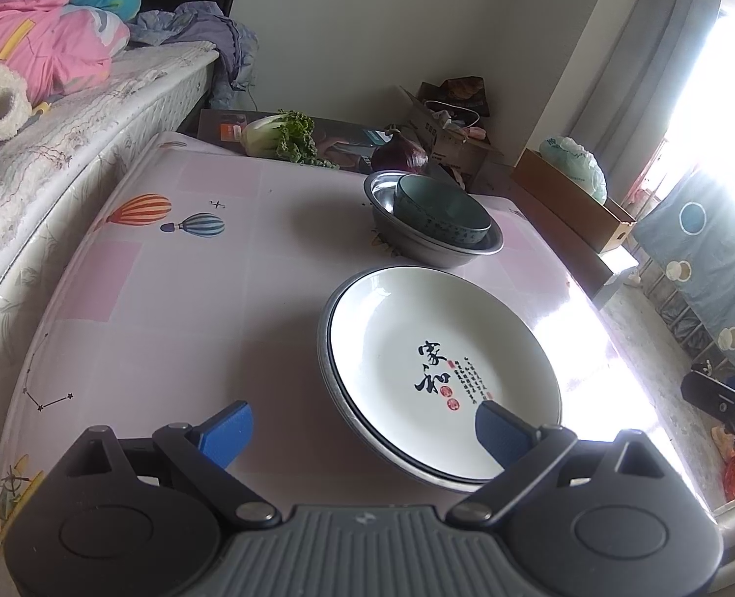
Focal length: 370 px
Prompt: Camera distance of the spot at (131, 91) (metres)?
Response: approximately 0.463 metres

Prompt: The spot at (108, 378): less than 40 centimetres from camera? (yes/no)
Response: yes

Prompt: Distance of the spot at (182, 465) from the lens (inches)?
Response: approximately 2.6 inches

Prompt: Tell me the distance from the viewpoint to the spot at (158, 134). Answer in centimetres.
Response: approximately 50.7 centimetres

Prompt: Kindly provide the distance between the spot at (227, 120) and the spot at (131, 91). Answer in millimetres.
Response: approximately 246 millimetres

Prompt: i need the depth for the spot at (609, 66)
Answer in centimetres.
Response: approximately 111.3 centimetres

